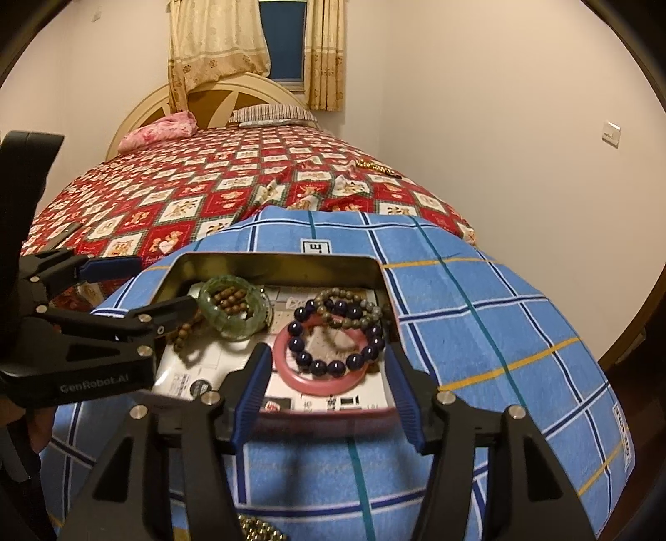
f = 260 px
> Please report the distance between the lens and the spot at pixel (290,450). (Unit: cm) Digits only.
14
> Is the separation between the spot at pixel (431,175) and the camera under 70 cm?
No
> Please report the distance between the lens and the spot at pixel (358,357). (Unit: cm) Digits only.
18
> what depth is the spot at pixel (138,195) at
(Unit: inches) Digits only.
20
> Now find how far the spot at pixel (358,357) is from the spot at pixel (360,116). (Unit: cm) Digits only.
246
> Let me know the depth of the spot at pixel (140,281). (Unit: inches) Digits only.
10
